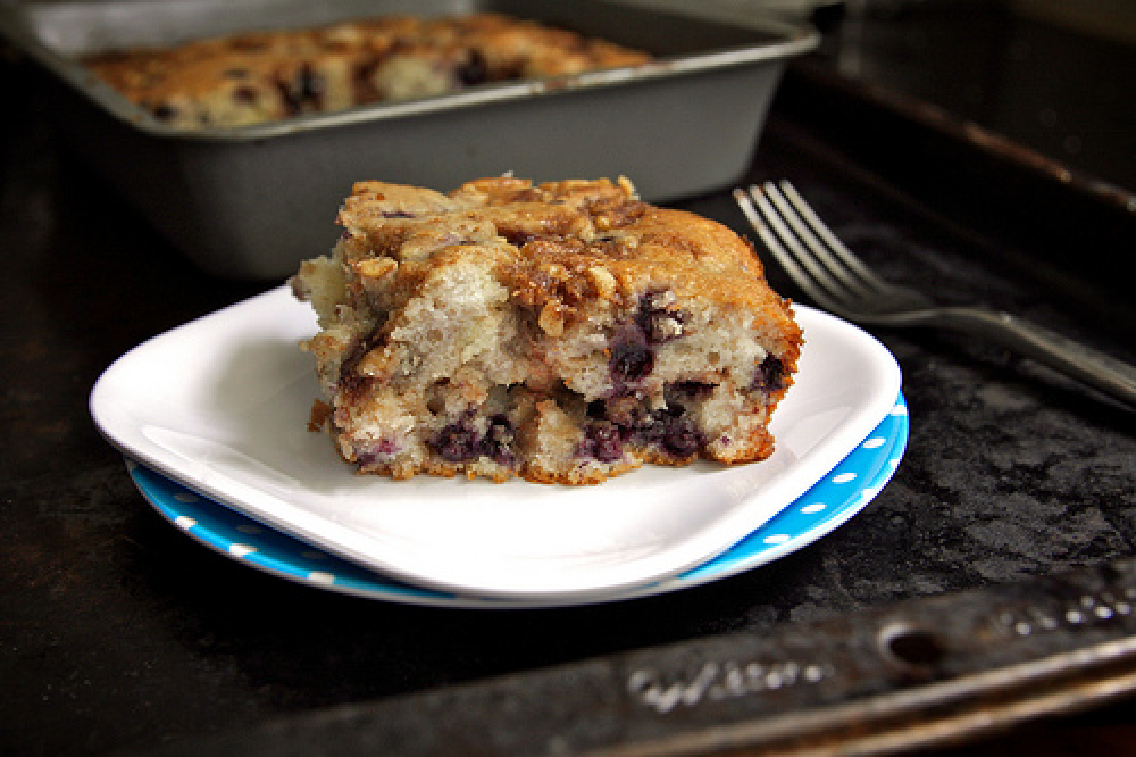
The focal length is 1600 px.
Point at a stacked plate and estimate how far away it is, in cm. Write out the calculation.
Position in the image: (480, 533)
Edge pixels: (98, 423), (875, 492)
Size in pixels = sqrt((875 - 98)^2 + (492 - 423)^2) = 780 px
Actual size ≈ 14.2 cm
Distance from the camera = focal length * actual size / size in pixels = 1600 * 14.2 / 780 = 29.1 cm
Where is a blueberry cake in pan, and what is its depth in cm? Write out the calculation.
Position in the image: (344, 64)
Edge pixels: (107, 82), (648, 55)
Size in pixels = sqrt((648 - 107)^2 + (82 - 55)^2) = 542 px
Actual size ≈ 17.0 cm
Distance from the camera = focal length * actual size / size in pixels = 1600 * 17.0 / 542 = 50.2 cm
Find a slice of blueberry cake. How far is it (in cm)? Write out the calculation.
Position in the image: (541, 333)
Edge pixels: (319, 319), (796, 351)
Size in pixels = sqrt((796 - 319)^2 + (351 - 319)^2) = 478 px
Actual size ≈ 9.1 cm
Distance from the camera = focal length * actual size / size in pixels = 1600 * 9.1 / 478 = 30.5 cm
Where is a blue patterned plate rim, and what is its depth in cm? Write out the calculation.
Position in the image: (373, 585)
Edge pixels: (182, 530), (891, 476)
Size in pixels = sqrt((891 - 182)^2 + (530 - 476)^2) = 711 px
Actual size ≈ 12.4 cm
Distance from the camera = focal length * actual size / size in pixels = 1600 * 12.4 / 711 = 27.9 cm
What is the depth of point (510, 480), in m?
0.304
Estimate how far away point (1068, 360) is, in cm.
34.1
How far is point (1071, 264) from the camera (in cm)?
40.5
